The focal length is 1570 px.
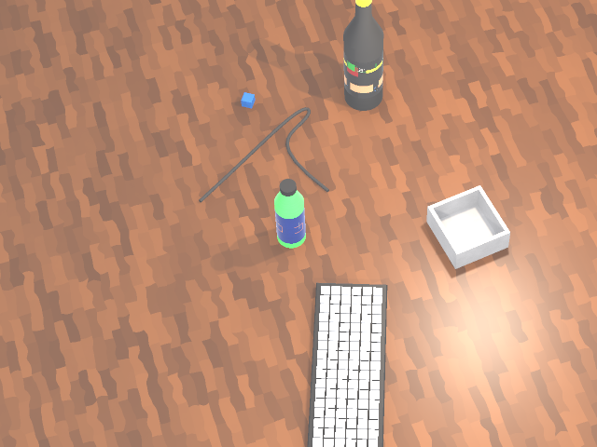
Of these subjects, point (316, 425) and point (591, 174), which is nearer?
point (316, 425)

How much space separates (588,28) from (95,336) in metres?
1.18

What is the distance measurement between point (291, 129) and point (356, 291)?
1.307ft

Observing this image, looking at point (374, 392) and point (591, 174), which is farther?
point (591, 174)

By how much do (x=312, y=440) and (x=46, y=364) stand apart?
19.79 inches

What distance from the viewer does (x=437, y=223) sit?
113.54 inches

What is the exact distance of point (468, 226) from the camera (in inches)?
115.51

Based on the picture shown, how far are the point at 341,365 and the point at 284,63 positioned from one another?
70.6 centimetres

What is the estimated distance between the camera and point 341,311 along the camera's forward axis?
111.34 inches

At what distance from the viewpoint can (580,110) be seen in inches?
121.12

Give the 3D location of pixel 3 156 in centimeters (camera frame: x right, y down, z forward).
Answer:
(-57.6, -13.0, 306.4)

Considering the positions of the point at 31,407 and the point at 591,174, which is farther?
the point at 591,174

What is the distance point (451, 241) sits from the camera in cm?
286.1

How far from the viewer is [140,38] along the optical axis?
3215 millimetres

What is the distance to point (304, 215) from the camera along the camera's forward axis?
113.23 inches

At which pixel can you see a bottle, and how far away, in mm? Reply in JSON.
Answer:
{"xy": [289, 215], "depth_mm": 2833}

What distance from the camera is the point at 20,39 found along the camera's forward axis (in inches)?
126.98

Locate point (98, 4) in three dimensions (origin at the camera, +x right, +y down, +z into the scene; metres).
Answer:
(-0.417, -0.458, 3.270)
